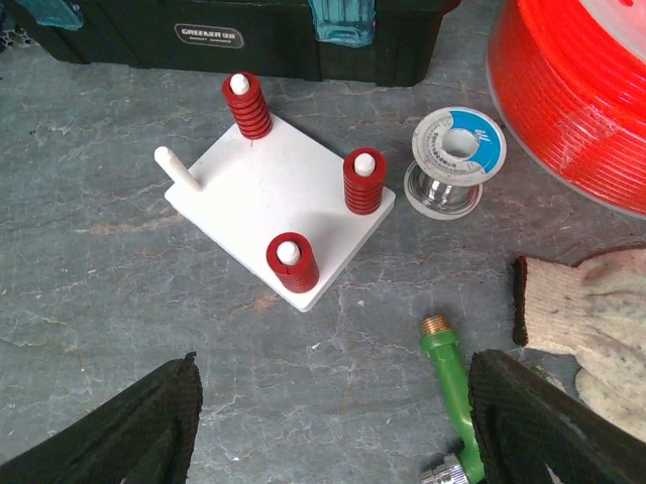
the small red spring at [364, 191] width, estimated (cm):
3
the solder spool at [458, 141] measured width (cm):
6
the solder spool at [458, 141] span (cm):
9
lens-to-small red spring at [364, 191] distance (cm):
27
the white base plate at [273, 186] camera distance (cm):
33
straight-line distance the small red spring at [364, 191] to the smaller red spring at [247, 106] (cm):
12
